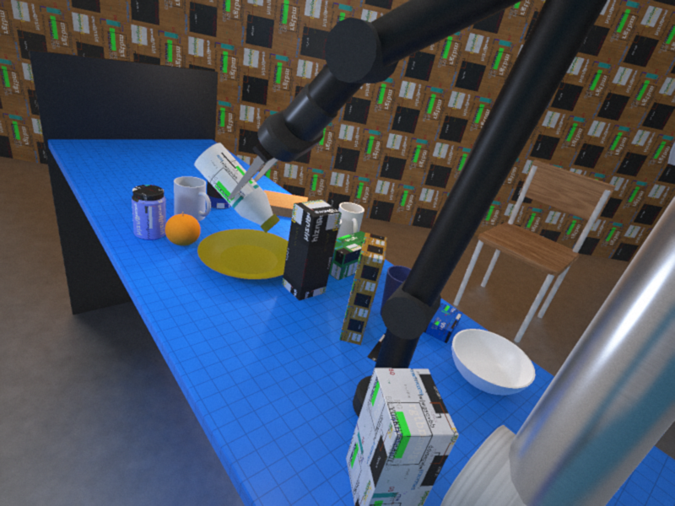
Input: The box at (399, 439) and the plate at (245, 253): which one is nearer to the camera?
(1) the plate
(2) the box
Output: (2) the box
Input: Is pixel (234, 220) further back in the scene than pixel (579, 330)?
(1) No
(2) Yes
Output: (1) No
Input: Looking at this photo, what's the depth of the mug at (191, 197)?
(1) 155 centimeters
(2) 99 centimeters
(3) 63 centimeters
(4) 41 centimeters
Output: (2) 99 centimeters
